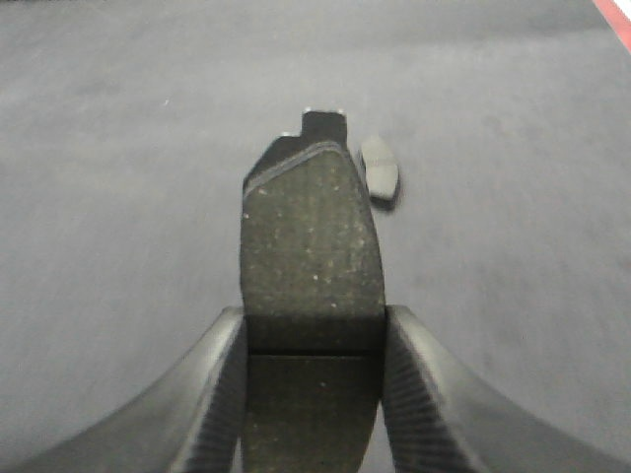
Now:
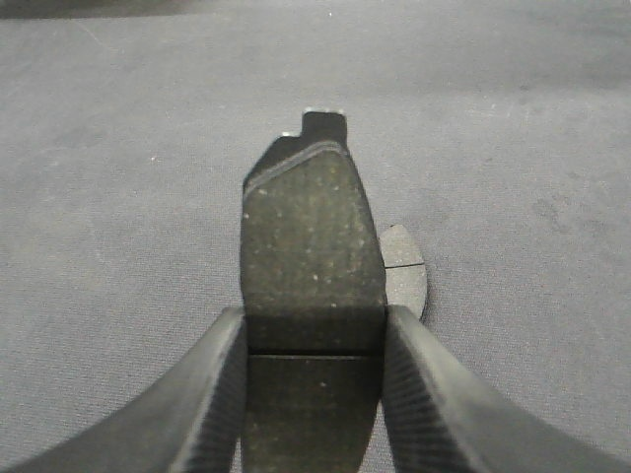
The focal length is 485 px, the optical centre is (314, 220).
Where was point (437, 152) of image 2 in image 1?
[406, 87]
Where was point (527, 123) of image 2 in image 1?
[481, 63]
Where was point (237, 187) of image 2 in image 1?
[240, 120]
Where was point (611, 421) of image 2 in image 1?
[533, 251]
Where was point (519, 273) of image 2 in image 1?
[469, 165]
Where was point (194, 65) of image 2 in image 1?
[195, 31]
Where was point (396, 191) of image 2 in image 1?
[373, 116]
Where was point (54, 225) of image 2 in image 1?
[88, 153]
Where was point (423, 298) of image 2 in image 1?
[394, 182]
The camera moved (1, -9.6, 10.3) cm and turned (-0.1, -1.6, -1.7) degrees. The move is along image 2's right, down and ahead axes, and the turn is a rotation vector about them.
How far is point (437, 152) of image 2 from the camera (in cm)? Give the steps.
In image 1: (406, 87)
Lens distortion: small
Corrected for the turn = (406, 87) rotated by (0.1, 1.6, 1.7) degrees = (424, 88)
Parallax in y = 88 - 152 = -64 px
Pixels from centre = 88 - 220 = -132 px
Depth = (focal length · move down - pixels from centre · move ahead) / parallax = (485 · (-9.6) - (-132) · 10.3) / (-64) = (-4656 - (-1359.6)) / (-64) = -3296.4 / (-64) = 51.5 cm
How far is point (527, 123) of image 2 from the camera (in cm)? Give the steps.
In image 1: (481, 63)
Lens distortion: small
Corrected for the turn = (481, 63) rotated by (0.1, 1.6, 1.7) degrees = (501, 66)
Parallax in y = 66 - 123 = -57 px
Pixels from centre = 66 - 220 = -154 px
Depth = (focal length · move down - pixels from centre · move ahead) / parallax = (485 · (-9.6) - (-154) · 10.3) / (-57) = (-4656 - (-1586.2)) / (-57) = -3069.8 / (-57) = 53.9 cm
